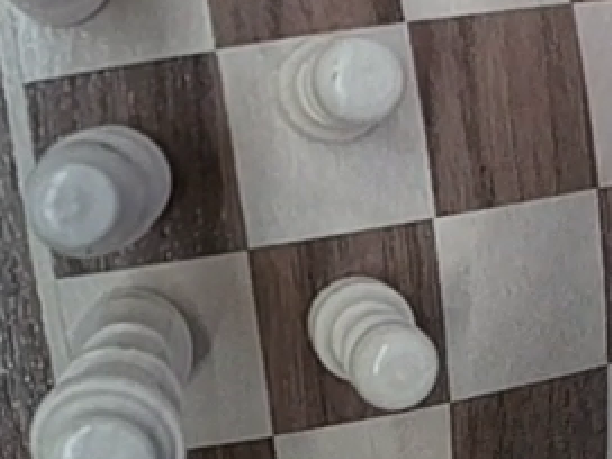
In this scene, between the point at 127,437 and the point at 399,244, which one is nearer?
the point at 127,437

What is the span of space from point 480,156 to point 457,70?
14mm

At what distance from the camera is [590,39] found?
121mm

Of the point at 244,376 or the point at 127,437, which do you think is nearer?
the point at 127,437

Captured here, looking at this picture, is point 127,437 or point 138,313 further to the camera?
point 138,313

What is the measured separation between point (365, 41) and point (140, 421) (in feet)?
0.16

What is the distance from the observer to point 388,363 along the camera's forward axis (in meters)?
0.09

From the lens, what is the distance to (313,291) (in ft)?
0.39

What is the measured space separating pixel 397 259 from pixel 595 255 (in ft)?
0.12

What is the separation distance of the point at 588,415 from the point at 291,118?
0.243ft

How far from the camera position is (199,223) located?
0.12m

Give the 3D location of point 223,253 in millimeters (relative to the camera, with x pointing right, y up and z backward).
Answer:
(-12, -4, -116)

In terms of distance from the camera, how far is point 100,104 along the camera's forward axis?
0.11 metres

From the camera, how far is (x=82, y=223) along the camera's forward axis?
0.07m

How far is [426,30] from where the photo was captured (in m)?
0.12

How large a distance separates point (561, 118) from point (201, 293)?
65mm

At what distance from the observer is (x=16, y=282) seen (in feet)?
0.37

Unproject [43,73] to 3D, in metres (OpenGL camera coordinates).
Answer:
(-0.039, 0.024, -0.109)

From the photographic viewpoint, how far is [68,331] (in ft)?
0.37

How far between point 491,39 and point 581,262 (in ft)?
0.13

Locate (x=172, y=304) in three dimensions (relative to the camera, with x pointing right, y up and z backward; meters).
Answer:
(-0.020, -0.011, -0.113)
